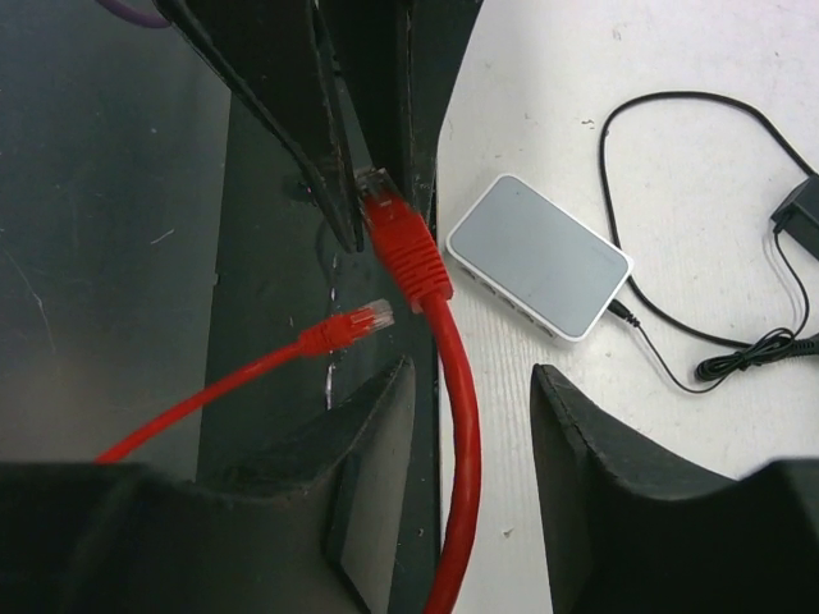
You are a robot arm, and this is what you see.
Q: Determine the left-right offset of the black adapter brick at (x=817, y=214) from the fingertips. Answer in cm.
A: 22.9 cm right.
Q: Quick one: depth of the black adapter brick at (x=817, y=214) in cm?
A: Approximately 37.3 cm.
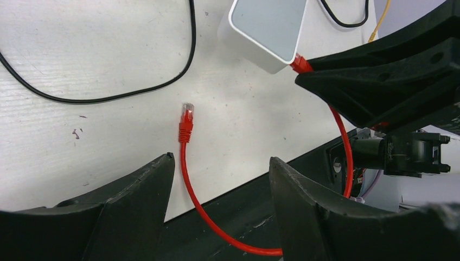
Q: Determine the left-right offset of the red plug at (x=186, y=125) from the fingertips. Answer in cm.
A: 4.3 cm left.
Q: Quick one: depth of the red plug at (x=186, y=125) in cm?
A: Approximately 26.0 cm.
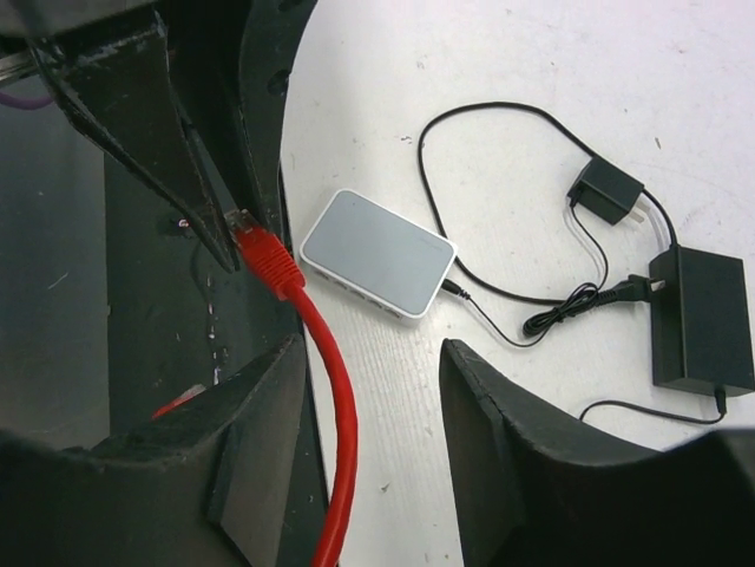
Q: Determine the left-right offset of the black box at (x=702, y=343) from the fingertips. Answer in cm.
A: 23.7 cm right.
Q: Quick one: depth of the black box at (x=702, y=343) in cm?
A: Approximately 36.8 cm.
